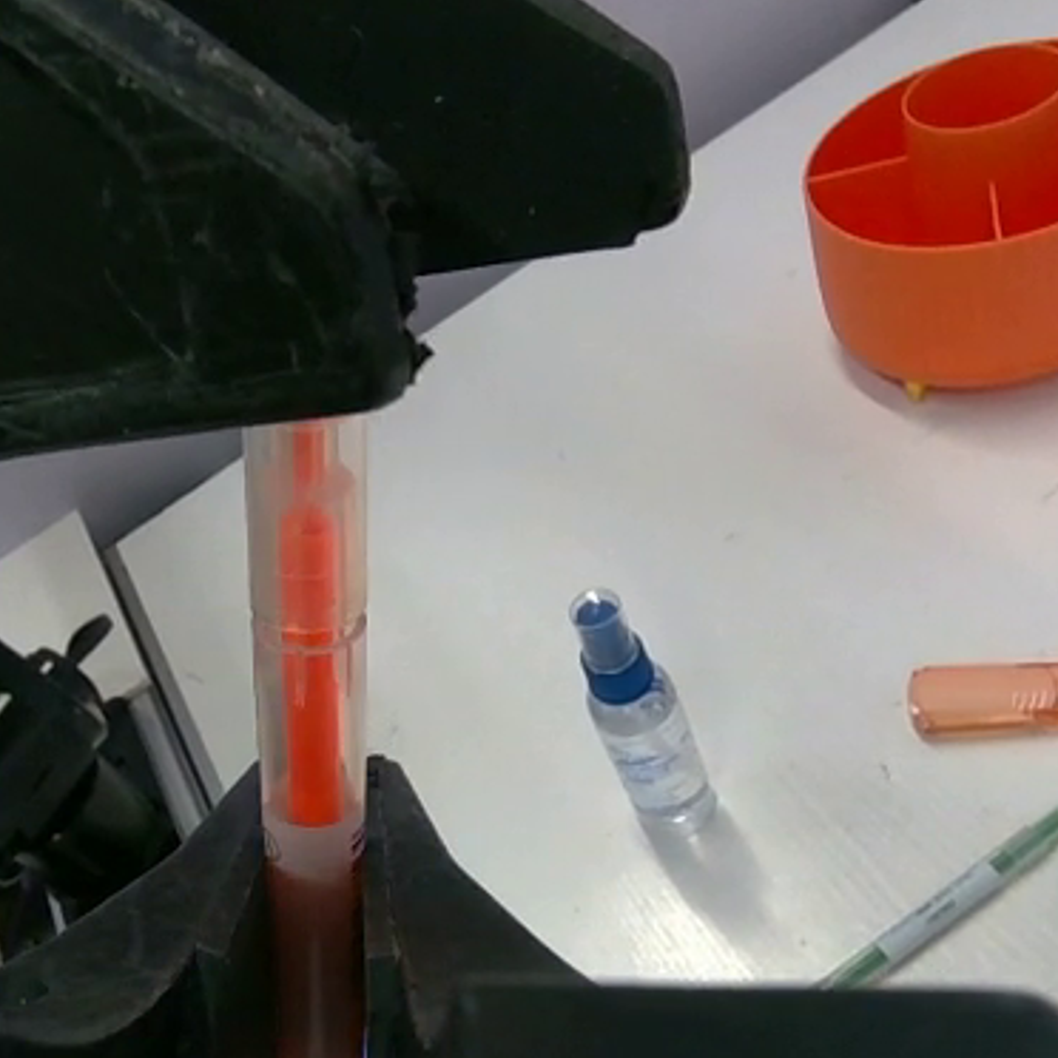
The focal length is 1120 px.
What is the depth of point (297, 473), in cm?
8.3
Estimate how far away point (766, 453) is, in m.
0.546
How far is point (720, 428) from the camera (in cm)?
56.9
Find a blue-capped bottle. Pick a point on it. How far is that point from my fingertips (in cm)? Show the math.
Where the fingertips would meet: pixel (324, 786), depth ≈ 14.9 cm
Blue-capped bottle: pixel (632, 701), depth ≈ 38.2 cm
Ahead = object depth - fingertip depth = 38.2 - 14.9 = 23.3 cm
Right of the fingertips ≈ 9.6 cm
Down from the fingertips ≈ 0.1 cm
Straight-line distance = sqrt(ahead^2 + right^2 + down^2) = sqrt(23.3^2 + 9.6^2 + 0.1^2) = 25.2 cm
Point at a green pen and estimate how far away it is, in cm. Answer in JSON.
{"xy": [1030, 843], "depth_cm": 38.2}
